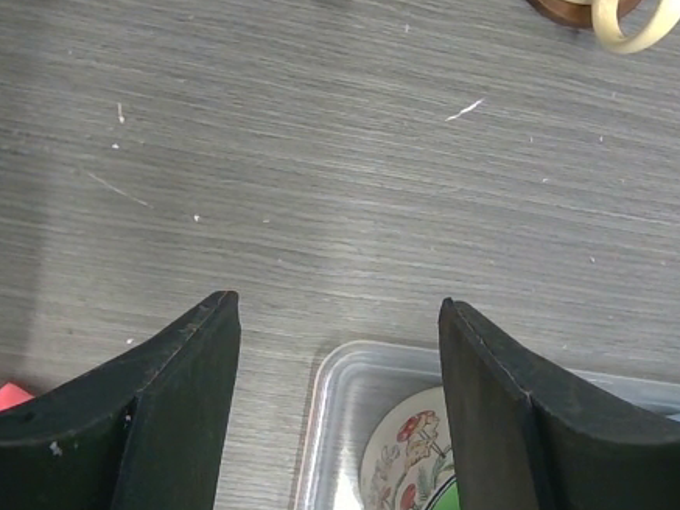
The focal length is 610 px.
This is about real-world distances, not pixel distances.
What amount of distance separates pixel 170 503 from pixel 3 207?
10.56 inches

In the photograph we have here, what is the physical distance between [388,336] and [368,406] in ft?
0.129

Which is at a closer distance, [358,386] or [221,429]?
[221,429]

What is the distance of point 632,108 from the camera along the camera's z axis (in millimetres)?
353

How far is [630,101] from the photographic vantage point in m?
0.353

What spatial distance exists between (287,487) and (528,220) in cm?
19.9

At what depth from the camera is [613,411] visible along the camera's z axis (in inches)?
3.15

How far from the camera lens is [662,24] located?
0.274m

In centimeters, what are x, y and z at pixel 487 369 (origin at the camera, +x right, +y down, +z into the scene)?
(2.4, 1.9, 10.0)

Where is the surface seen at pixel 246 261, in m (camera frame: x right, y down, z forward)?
(-0.050, 0.004, 0.327)

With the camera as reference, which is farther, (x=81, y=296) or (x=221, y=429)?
(x=81, y=296)

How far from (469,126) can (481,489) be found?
265 millimetres

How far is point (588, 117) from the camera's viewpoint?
1.146ft

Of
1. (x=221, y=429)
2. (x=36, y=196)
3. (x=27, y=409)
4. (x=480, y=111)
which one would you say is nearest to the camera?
(x=27, y=409)

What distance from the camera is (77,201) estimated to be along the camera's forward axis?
1.036 feet

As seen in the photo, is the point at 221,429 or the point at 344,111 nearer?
the point at 221,429

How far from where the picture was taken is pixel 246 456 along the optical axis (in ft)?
1.079

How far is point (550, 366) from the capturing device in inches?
3.96

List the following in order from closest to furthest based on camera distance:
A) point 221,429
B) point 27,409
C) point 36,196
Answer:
point 27,409, point 221,429, point 36,196

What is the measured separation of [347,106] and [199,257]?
11.4cm

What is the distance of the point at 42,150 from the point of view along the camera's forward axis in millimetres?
313

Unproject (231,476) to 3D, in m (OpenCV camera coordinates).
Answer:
(-0.058, 0.117, 0.327)

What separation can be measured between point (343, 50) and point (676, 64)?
200 mm
